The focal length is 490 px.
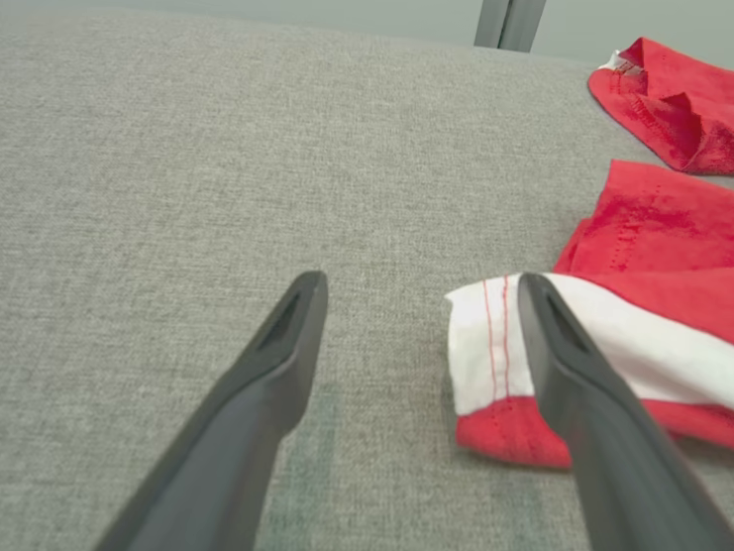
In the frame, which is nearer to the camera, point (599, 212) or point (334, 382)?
point (334, 382)

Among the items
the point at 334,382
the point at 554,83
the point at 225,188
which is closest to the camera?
the point at 334,382

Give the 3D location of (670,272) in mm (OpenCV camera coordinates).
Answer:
(91, -1, 136)

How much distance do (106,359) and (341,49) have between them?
8.50 inches

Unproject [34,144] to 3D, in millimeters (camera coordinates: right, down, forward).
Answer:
(-127, -51, 191)

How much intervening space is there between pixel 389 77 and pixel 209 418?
220mm

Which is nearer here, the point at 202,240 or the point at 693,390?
the point at 693,390

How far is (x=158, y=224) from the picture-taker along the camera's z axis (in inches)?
6.56

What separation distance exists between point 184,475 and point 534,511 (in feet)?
0.283

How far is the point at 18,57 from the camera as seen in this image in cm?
23.9

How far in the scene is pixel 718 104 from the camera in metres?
0.208

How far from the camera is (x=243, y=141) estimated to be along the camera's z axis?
0.200 meters

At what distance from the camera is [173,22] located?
28.3 centimetres

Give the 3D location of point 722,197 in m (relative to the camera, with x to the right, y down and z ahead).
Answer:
(0.121, -0.026, 0.150)

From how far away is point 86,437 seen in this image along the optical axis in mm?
121

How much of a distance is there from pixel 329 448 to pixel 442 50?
257 mm

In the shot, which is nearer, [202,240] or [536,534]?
[536,534]

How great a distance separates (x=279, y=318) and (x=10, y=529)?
78 mm

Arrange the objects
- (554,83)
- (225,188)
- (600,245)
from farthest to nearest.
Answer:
(554,83) > (225,188) > (600,245)

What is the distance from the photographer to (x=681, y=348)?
0.370 feet

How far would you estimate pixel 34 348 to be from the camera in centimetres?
13.5

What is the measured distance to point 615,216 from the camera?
0.154 meters

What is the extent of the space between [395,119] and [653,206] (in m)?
0.118
